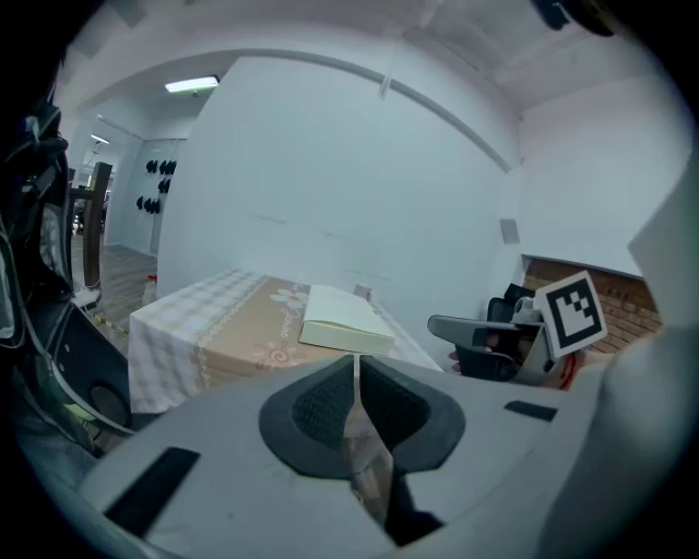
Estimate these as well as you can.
Give the depth of the book at (343, 322) relative to the camera. Roughly is fine.
16 inches
Please give distance of the point at (481, 182) from the point at (464, 179). Roughly is fine.
7 inches
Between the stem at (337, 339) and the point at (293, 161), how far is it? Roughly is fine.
not in view
Please compute the straight-line distance between the point at (471, 151) and the point at (429, 223). Roughly is fine.
28 inches
